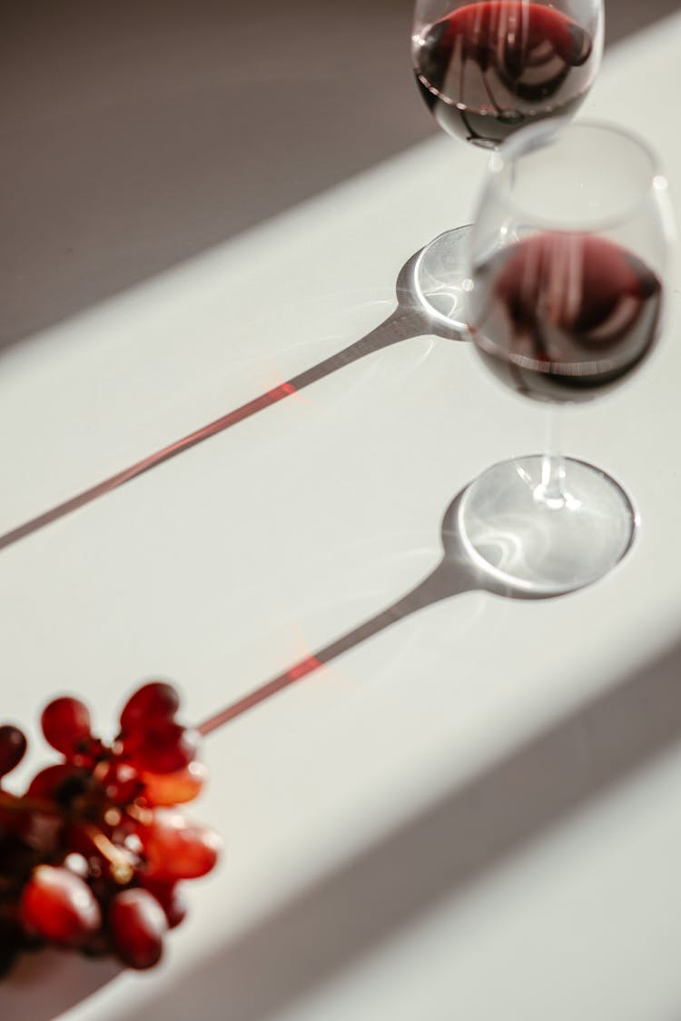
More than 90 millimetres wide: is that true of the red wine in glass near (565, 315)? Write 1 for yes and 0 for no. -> 0
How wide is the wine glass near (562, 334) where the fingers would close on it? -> 67 millimetres
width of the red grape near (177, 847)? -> 22 millimetres
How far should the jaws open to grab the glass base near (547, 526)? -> 71 millimetres
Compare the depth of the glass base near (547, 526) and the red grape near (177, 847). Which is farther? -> the glass base
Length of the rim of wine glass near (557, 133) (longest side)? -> 63 millimetres
